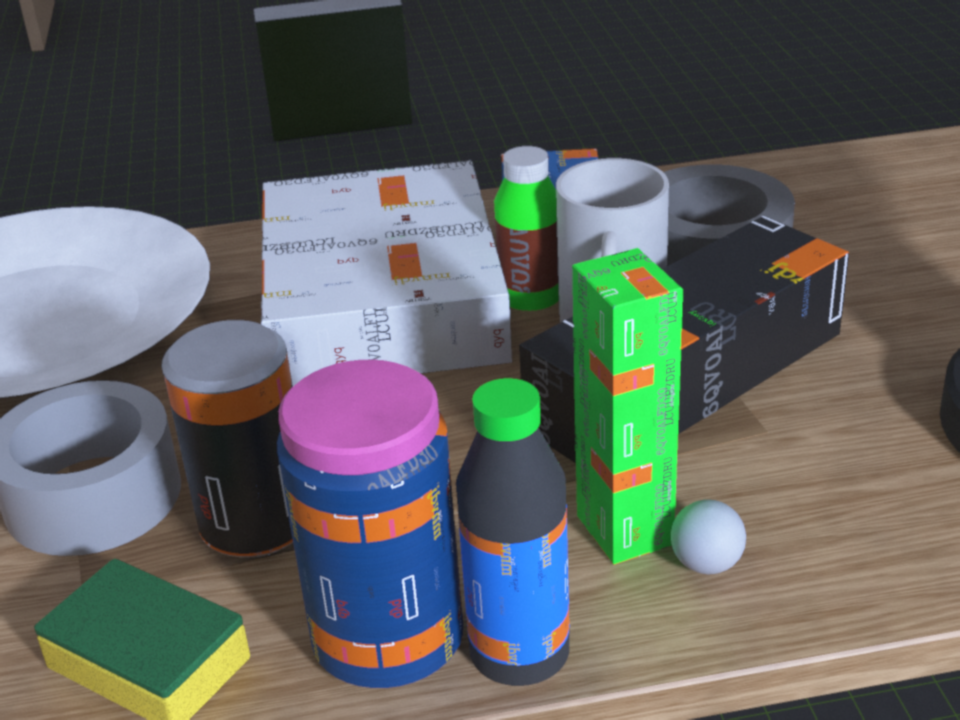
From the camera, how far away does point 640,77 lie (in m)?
3.50

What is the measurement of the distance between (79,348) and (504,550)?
0.44m

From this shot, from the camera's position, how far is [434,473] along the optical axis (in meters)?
0.63

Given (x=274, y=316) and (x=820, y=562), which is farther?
(x=274, y=316)

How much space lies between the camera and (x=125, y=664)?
2.198 ft

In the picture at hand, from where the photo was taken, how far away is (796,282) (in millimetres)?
861

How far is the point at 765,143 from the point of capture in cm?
314.8

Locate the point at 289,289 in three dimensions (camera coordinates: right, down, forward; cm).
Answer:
(-12.6, -4.7, 90.7)

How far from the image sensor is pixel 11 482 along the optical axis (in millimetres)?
764

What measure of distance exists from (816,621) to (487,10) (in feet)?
11.29

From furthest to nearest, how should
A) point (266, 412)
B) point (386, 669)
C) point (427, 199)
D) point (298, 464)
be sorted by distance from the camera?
point (427, 199) > point (266, 412) > point (386, 669) > point (298, 464)

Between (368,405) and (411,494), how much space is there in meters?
0.04

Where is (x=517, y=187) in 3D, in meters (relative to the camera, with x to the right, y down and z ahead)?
(0.025, -0.116, 0.926)

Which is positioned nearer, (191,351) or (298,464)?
(298,464)

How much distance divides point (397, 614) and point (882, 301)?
0.47 meters

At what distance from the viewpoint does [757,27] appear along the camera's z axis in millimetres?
3732

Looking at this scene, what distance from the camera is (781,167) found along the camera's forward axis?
1132 mm

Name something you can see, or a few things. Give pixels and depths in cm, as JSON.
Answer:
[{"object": "bottle", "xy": [528, 230], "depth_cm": 93.4}]
